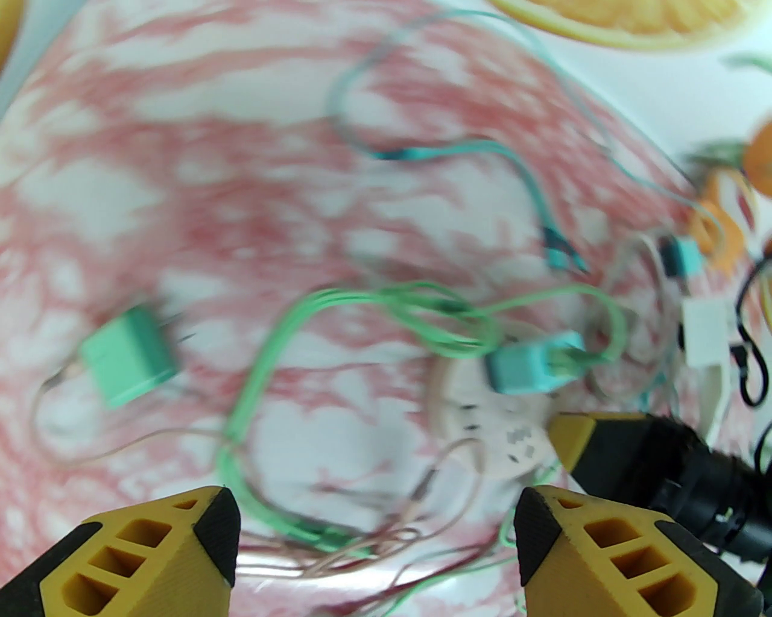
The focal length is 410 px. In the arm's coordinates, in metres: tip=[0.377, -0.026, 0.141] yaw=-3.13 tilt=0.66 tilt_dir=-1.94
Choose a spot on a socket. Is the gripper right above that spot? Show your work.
Socket: pixel (482, 416)
Where the gripper would land: (285, 422)
Error right in the picture: about 0.111 m
Error up in the picture: about 0.002 m
Picture right, in the arm's axes = (cos(yaw), sin(yaw)) = (cos(-3.13), sin(-3.13)) = (-1.000, -0.012)
Picture up, in the arm's axes = (-sin(yaw), cos(yaw)) = (0.012, -1.000)
Move = error right * picture right + error up * picture up = 0.111 * (-1.000, -0.012) + 0.002 * (0.012, -1.000) = (-0.111, -0.003) m
New position = tip + move = (0.377, -0.026) + (-0.111, -0.003) = (0.266, -0.029) m
Distance to move = sqrt((-0.111)^2 + (-0.003)^2) = 0.111 m
Lined up (within 0.02 m)? 0.111 >= 0.02, so no
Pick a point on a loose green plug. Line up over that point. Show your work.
Loose green plug: pixel (129, 356)
Where the gripper would land: (285, 422)
Error right in the picture: about -0.084 m
Error up in the picture: about 0.034 m
Picture right, in the arm's axes = (cos(yaw), sin(yaw)) = (cos(-3.13), sin(-3.13)) = (-1.000, -0.012)
Picture up, in the arm's axes = (-sin(yaw), cos(yaw)) = (0.012, -1.000)
Move = error right * picture right + error up * picture up = -0.084 * (-1.000, -0.012) + 0.034 * (0.012, -1.000) = (0.084, -0.033) m
New position = tip + move = (0.377, -0.026) + (0.084, -0.033) = (0.461, -0.059) m
Distance to move = sqrt(0.084^2 + (-0.033)^2) = 0.090 m
Lined up before the move (within 0.02 m)? 0.090 >= 0.02, so no
